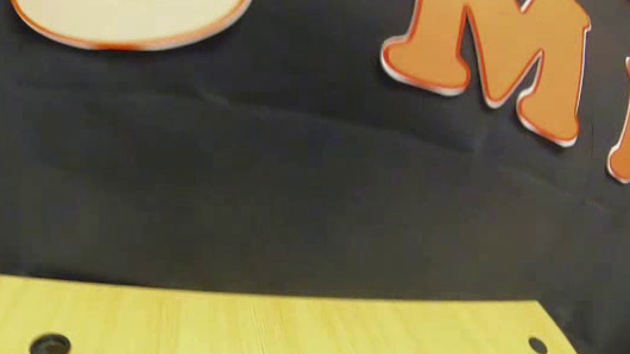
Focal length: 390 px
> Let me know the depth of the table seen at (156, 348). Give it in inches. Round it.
about 15 inches
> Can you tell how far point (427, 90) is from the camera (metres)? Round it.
about 0.44 metres
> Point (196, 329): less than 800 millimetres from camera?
yes
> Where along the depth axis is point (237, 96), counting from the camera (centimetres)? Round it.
about 41 centimetres
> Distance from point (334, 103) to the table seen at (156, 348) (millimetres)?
about 393 millimetres
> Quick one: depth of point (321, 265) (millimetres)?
about 517 millimetres
